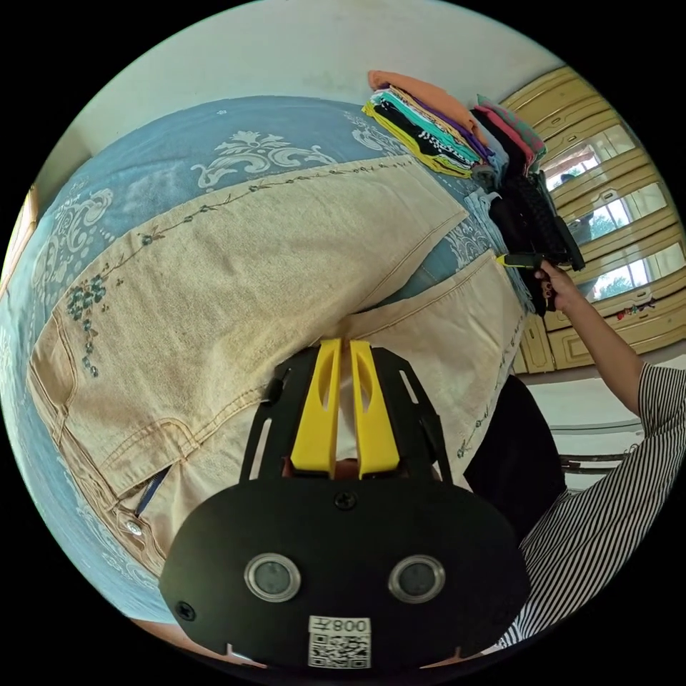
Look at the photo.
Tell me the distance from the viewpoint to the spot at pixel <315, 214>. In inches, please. 11 inches.
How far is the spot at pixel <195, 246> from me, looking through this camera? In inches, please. 8 inches.
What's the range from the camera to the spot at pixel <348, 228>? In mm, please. 289 millimeters.
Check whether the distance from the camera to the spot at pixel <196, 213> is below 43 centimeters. Yes.
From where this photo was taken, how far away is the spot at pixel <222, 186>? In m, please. 0.23 meters.
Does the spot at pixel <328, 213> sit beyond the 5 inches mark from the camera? Yes.
